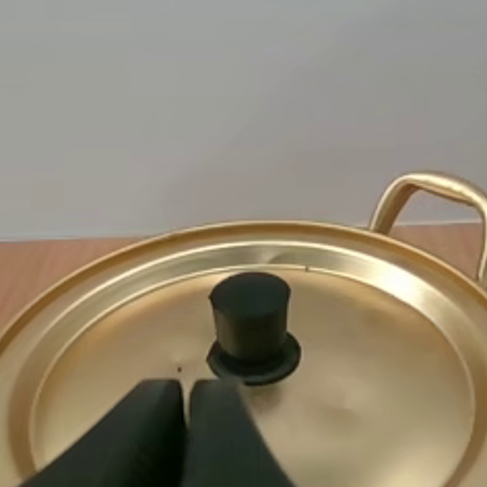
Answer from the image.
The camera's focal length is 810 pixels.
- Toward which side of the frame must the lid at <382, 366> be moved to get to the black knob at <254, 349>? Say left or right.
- left
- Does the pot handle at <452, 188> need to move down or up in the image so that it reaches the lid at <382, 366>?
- down
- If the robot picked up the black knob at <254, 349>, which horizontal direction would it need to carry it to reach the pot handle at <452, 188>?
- right
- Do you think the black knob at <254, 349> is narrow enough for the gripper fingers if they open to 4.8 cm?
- yes
